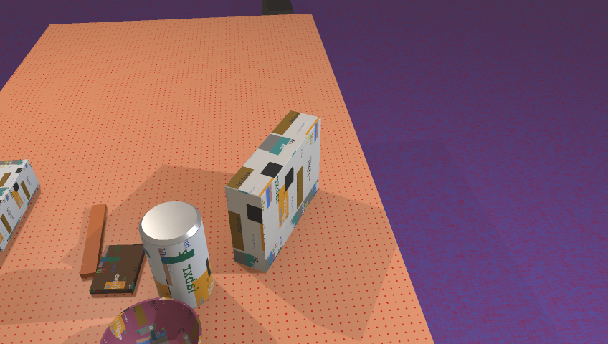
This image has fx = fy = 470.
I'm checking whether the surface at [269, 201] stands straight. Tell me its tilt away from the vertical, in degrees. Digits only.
0
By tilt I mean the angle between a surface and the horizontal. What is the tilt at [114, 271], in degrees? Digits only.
0
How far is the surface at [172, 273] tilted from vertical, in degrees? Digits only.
0
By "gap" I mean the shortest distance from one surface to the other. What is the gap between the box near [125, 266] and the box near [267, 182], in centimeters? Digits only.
12.0
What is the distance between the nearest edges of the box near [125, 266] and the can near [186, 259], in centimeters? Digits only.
3.2
